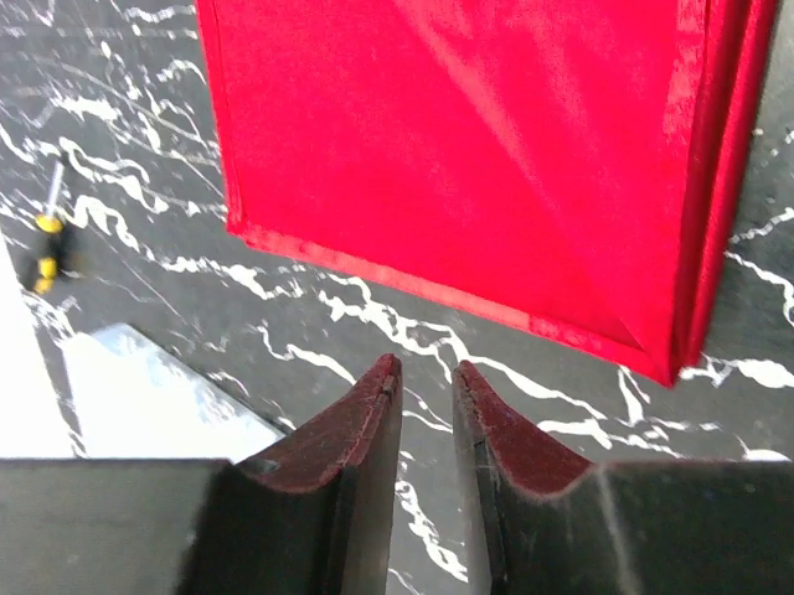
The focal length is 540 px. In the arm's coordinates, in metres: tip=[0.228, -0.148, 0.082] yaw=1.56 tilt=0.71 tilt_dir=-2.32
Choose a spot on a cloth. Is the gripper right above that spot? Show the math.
Cloth: at (484, 148)
Spot straight below the gripper: (525, 286)
Gap right in the image: about -0.021 m
Gap up in the image: about 0.049 m
Image right, in the arm's axes = (cos(yaw), sin(yaw)) = (cos(1.56), sin(1.56)) = (0.011, 1.000)
Image up, in the arm's axes = (-sin(yaw), cos(yaw)) = (-1.000, 0.011)
Move = gap right * image right + gap up * image up = -0.021 * (0.011, 1.000) + 0.049 * (-1.000, 0.011) = (-0.049, -0.020) m
New position = tip + move = (0.228, -0.148) + (-0.049, -0.020) = (0.179, -0.168) m
Length of the move = sqrt((-0.049)^2 + (-0.020)^2) = 0.053 m
Lined up (within 0.02 m)? 0.053 >= 0.02, so no
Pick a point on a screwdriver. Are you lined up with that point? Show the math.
Screwdriver: at (42, 263)
Spot straight below the gripper: (525, 286)
Gap right in the image: about -0.409 m
Gap up in the image: about -0.070 m, ignoring height (the point only appears above the landing spot because of the viewpoint)
Image right, in the arm's axes = (cos(yaw), sin(yaw)) = (cos(1.56), sin(1.56)) = (0.011, 1.000)
Image up, in the arm's axes = (-sin(yaw), cos(yaw)) = (-1.000, 0.011)
Move = gap right * image right + gap up * image up = -0.409 * (0.011, 1.000) + (-0.070) * (-1.000, 0.011) = (0.066, -0.410) m
New position = tip + move = (0.228, -0.148) + (0.066, -0.410) = (0.294, -0.558) m
Length of the move = sqrt(0.066^2 + (-0.410)^2) = 0.415 m
Lined up (within 0.02 m)? 0.415 >= 0.02, so no
